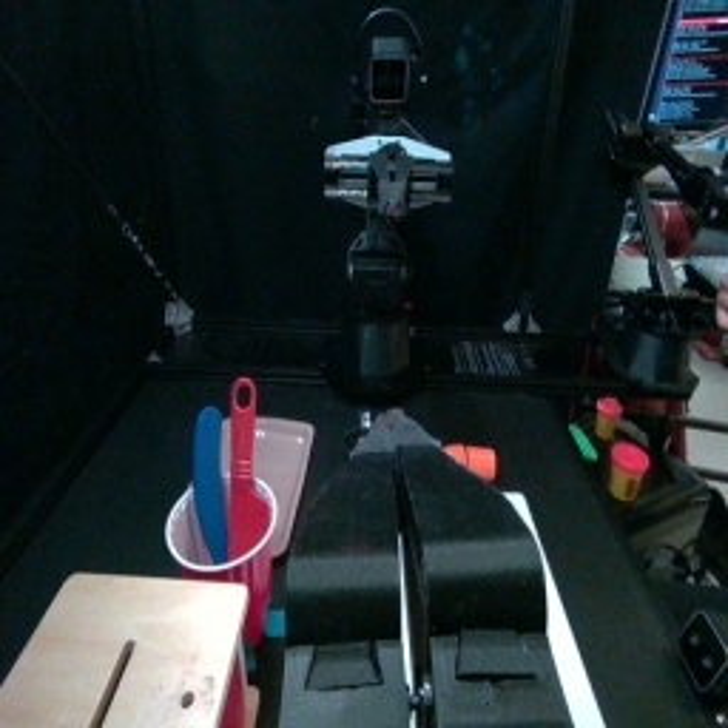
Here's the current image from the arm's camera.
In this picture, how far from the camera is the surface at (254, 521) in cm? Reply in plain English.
The surface at (254, 521) appears at a camera distance of 44.9 centimetres.
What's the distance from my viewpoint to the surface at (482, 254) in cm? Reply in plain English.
The estimated depth of the surface at (482, 254) from the camera is 90.7 centimetres.
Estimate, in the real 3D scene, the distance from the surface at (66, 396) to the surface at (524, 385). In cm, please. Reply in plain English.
The 3D distance between the surface at (66, 396) and the surface at (524, 385) comes to 73.3 centimetres.
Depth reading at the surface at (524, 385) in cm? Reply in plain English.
The depth of the surface at (524, 385) is 78.0 centimetres.
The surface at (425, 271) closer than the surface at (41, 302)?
nope
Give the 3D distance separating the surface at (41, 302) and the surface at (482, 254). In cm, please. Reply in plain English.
Going straight from the surface at (41, 302) to the surface at (482, 254) covers 75.3 centimetres.
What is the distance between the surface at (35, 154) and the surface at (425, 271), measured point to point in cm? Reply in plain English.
Measured point to point, the surface at (35, 154) and the surface at (425, 271) are 66.1 centimetres apart.
